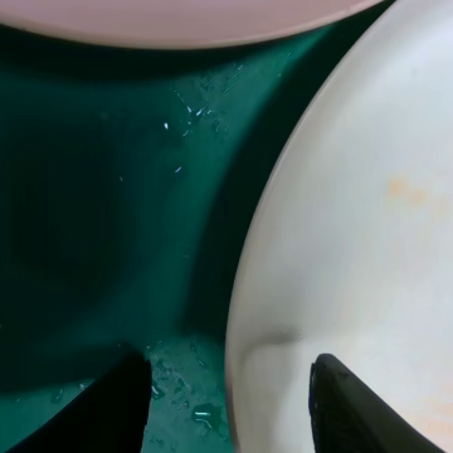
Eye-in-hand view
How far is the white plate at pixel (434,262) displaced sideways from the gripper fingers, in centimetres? right by 5.6
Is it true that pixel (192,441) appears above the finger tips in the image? no
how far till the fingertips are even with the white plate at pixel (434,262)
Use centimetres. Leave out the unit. 2.5
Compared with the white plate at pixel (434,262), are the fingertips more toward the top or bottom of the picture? bottom
